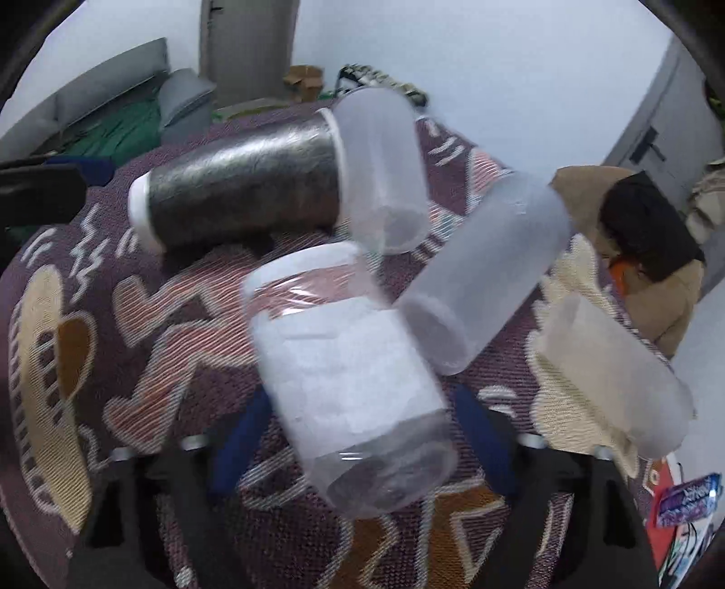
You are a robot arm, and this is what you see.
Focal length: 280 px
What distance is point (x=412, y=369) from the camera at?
10 centimetres
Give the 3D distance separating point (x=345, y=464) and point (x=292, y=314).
5 centimetres
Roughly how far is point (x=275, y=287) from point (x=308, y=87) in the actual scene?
251 centimetres
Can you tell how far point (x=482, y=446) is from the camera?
8 centimetres
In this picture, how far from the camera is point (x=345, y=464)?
8 centimetres
